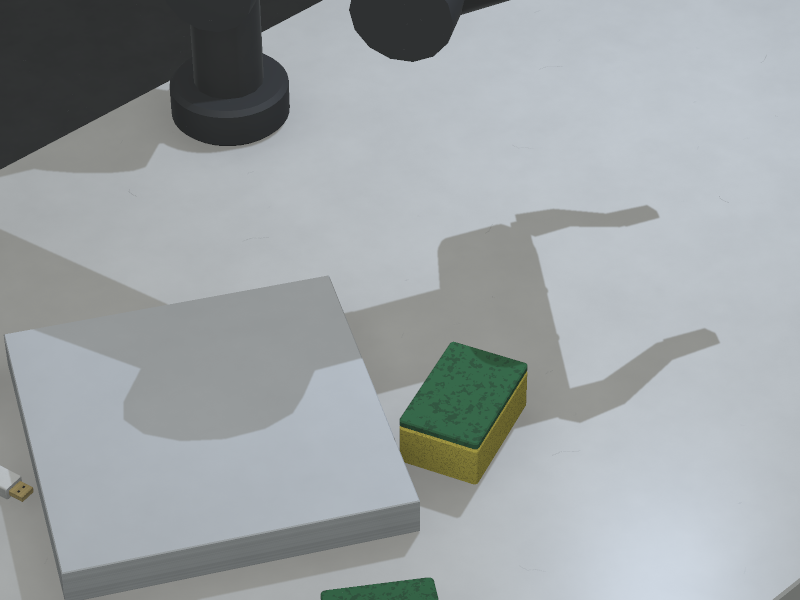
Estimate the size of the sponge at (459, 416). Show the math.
Real span ≈ 9.8 cm
Endpoints: (427, 469), (497, 355)
Span in the image = √((497 − 427)² + (469 − 355)²) = 134 px
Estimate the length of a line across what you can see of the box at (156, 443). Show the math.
Real span ≈ 24.2 cm
Endpoints: (33, 469), (378, 398)
Span in the image = √((378 − 33)² + (469 − 398)²) = 352 px
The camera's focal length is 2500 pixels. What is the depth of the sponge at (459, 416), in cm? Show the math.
Distance from the camera = focal length × real span / span in the image = 2500 × 9.8 / 134 = 182.8 cm
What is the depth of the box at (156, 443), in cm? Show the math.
Distance from the camera = focal length × real span / span in the image = 2500 × 24.2 / 352 = 171.9 cm
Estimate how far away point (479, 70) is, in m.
2.091
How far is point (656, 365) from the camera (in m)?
1.810
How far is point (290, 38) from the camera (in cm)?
212.8
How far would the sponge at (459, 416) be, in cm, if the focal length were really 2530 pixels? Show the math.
Distance from the camera = focal length × real span / span in the image = 2530 × 9.8 / 134 = 185.0 cm
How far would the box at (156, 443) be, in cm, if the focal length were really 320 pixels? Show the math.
Distance from the camera = focal length × real span / span in the image = 320 × 24.2 / 352 = 22.0 cm
